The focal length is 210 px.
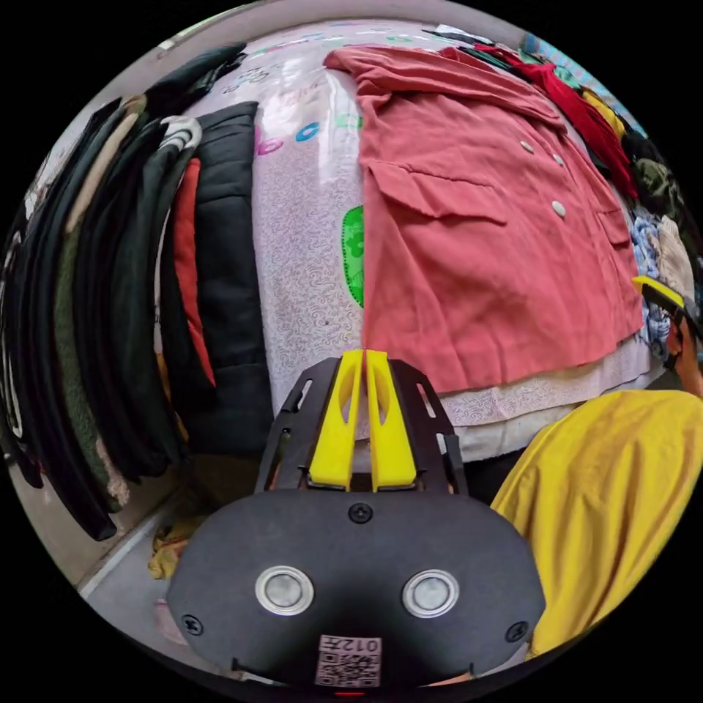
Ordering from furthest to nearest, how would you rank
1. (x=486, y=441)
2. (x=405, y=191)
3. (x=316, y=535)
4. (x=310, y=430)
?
(x=486, y=441), (x=405, y=191), (x=310, y=430), (x=316, y=535)

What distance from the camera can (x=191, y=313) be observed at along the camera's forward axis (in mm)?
182

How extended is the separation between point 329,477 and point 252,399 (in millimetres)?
188

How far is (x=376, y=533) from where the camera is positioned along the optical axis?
0.042 meters

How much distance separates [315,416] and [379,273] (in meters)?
0.153

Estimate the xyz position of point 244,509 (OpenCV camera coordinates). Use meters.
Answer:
(-0.031, 0.044, 0.044)

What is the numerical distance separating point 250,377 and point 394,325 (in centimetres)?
16.7

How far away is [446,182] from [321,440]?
0.282 m

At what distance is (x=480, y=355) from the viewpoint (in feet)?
0.629

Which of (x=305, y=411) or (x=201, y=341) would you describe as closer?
(x=305, y=411)

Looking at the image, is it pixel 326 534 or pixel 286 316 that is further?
pixel 286 316

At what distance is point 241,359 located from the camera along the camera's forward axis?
0.700ft

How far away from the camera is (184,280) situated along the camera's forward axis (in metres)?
0.172

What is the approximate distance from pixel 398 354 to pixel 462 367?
2.78 inches

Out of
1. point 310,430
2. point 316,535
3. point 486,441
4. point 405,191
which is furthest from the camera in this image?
point 486,441

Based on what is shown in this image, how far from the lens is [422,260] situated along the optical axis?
18.4cm

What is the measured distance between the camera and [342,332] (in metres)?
0.204

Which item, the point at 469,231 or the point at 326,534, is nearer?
the point at 326,534

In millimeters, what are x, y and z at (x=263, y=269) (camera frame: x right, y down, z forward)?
(-108, -104, 220)

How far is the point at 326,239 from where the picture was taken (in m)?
0.195

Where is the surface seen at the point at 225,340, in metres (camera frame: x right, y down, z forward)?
(-0.145, -0.018, 0.207)

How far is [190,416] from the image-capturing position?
0.578ft

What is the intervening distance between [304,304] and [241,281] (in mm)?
83
